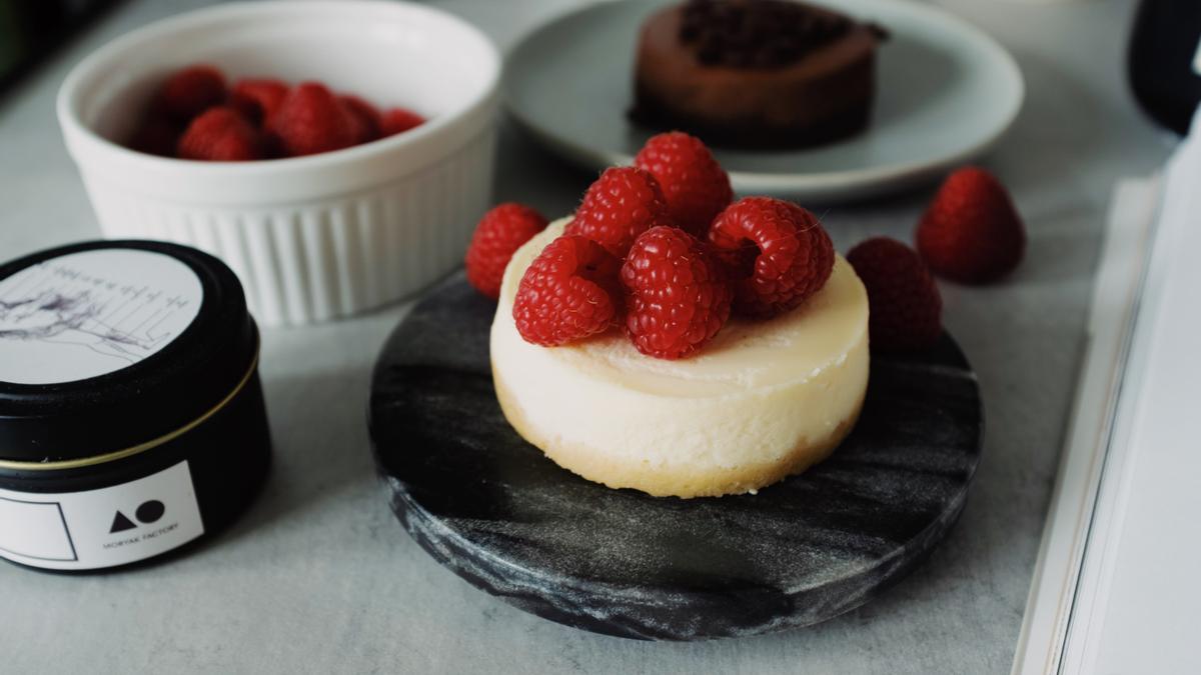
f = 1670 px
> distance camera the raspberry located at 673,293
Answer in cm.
It's roughly 28.5 centimeters from the lens.
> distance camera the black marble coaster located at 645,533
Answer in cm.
It's roughly 29.4 centimeters from the lens.
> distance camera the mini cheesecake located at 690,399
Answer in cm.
It's roughly 29.1 centimeters from the lens.
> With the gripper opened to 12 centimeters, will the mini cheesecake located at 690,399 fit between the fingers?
Yes.
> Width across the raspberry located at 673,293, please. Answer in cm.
That'd be about 1.8 centimeters.
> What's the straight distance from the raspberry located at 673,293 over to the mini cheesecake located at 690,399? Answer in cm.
Close to 2.0 centimeters.
